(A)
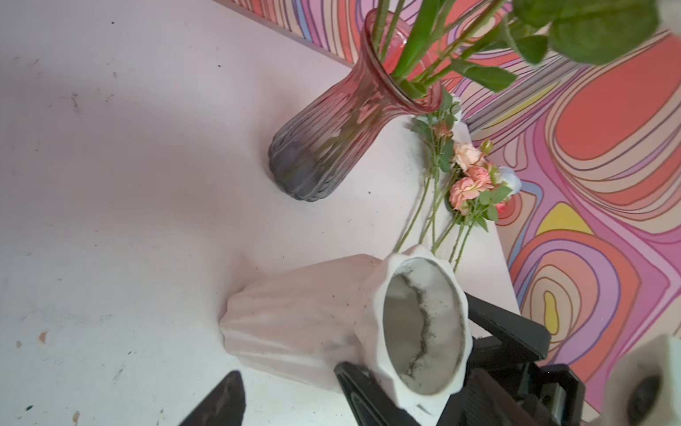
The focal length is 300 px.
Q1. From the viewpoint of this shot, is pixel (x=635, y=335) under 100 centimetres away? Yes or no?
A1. yes

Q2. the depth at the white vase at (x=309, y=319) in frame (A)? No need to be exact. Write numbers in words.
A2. seventeen centimetres

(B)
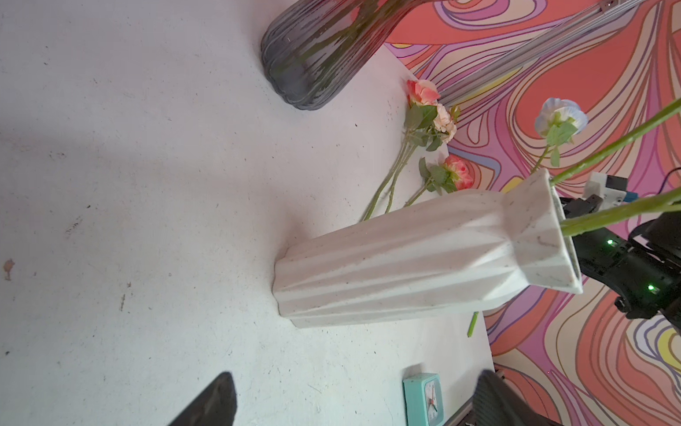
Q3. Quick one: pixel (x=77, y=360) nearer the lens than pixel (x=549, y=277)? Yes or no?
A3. no

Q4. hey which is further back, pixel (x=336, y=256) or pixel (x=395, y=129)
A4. pixel (x=395, y=129)

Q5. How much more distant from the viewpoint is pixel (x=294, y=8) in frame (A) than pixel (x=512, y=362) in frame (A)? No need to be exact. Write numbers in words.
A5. thirty-six centimetres

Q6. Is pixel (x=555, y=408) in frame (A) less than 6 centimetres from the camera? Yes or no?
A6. no

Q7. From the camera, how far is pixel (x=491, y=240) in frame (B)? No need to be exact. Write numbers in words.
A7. seventeen centimetres

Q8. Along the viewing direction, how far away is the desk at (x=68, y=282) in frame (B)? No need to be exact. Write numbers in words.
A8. nineteen centimetres

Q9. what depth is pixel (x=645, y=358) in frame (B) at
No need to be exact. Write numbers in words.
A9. fifty-four centimetres

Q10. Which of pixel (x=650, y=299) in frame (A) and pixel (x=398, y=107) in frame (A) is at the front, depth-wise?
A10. pixel (x=398, y=107) in frame (A)

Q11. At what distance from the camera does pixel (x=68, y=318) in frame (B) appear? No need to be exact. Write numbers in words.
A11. eighteen centimetres

